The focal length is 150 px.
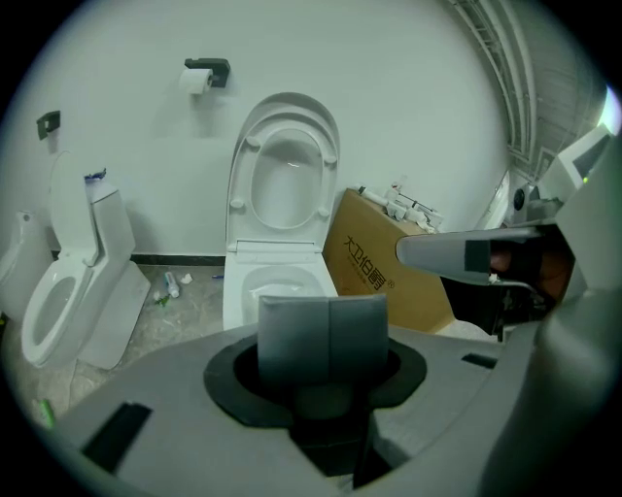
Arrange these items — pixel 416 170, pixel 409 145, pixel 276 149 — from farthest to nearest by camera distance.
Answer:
pixel 416 170, pixel 409 145, pixel 276 149

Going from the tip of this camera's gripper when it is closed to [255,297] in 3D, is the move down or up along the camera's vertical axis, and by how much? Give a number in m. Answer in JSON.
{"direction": "down", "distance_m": 0.146}

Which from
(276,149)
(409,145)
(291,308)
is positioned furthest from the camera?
(409,145)

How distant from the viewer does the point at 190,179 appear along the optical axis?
563 mm

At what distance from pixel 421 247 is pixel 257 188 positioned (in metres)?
0.503

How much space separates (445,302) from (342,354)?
0.504 m

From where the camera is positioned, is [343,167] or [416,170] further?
[416,170]

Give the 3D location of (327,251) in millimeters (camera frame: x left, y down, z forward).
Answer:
(-101, 33, 1037)

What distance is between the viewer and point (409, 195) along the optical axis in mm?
961

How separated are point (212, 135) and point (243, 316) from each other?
2.463ft

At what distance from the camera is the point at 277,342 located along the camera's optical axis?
0.204 feet

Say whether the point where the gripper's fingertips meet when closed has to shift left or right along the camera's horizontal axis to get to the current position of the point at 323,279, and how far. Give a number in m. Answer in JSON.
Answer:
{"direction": "right", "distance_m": 0.030}

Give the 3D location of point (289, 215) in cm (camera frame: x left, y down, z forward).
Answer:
(9.1, -12.1, 55.5)

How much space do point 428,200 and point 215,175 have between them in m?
1.536

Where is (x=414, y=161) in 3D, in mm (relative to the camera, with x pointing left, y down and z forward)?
(-696, -589, 803)

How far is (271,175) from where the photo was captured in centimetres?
47.1

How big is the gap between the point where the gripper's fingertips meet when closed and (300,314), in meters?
0.051

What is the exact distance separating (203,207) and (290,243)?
0.548m

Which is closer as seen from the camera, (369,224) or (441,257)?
(441,257)

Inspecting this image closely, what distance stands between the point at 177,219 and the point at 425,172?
1.677 metres

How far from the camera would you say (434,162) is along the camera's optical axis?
83.7 cm

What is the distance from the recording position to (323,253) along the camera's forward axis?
108.7cm

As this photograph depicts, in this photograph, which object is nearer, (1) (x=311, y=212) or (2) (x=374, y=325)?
(2) (x=374, y=325)

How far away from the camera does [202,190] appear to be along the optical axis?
0.622 meters

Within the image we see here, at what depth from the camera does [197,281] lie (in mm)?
795

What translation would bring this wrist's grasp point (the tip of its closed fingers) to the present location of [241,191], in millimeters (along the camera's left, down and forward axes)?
(230, -227, 305)

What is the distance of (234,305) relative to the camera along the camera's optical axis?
0.360 meters
